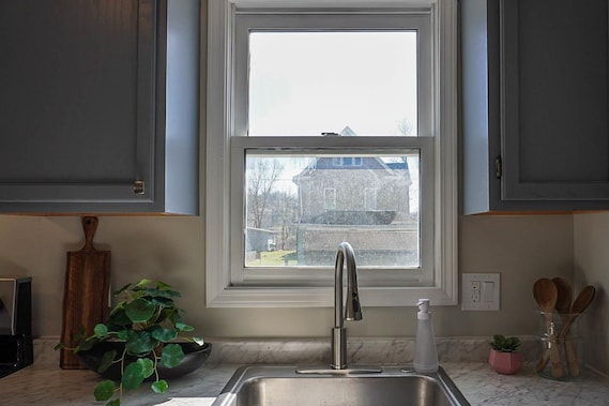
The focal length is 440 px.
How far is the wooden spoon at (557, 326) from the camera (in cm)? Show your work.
Edge pixels: (559, 277), (557, 379)
True size parallel to the image plane ≈ 31.7 cm
Size in pixels = sqrt((559 - 557)^2 + (379 - 277)^2) = 102 px
Distance from the camera = focal length * true size / size in pixels = 440 * 31.7 / 102 = 136.7 cm
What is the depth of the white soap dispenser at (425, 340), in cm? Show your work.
Edge pixels: (426, 298), (425, 372)
True size parallel to the image plane ≈ 22.5 cm
Size in pixels = sqrt((426 - 425)^2 + (372 - 298)^2) = 74 px
Distance from the camera = focal length * true size / size in pixels = 440 * 22.5 / 74 = 133.8 cm
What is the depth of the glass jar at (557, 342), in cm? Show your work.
Edge pixels: (562, 314), (557, 380)
True size parallel to the image plane ≈ 19.4 cm
Size in pixels = sqrt((562 - 557)^2 + (380 - 314)^2) = 66 px
Distance from the camera = focal length * true size / size in pixels = 440 * 19.4 / 66 = 129.3 cm
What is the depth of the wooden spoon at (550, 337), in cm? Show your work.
Edge pixels: (544, 277), (552, 376)
True size parallel to the image plane ≈ 30.2 cm
Size in pixels = sqrt((552 - 544)^2 + (376 - 277)^2) = 99 px
Distance from the camera = focal length * true size / size in pixels = 440 * 30.2 / 99 = 134.2 cm
